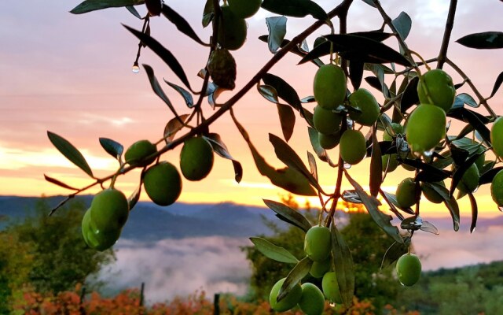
**Looking at the picture, what's the actual width of the narrow green leaf located at (x=326, y=44)?**
I'd say 1.3 cm.

**Give me the width of the unripe green olive located at (x=425, y=127), please.**
Probably around 1.8 cm.

**Any idea how far the narrow green leaf located at (x=326, y=44) is from the unripe green olive located at (x=425, y=127)?**
About 7.9 cm apart.

